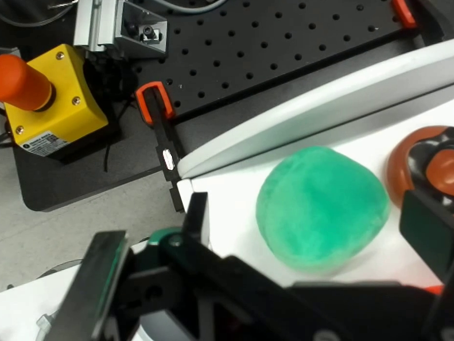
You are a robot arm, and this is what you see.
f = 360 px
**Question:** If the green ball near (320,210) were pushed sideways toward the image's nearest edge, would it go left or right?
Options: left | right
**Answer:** right

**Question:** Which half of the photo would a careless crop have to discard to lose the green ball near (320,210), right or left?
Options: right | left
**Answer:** right

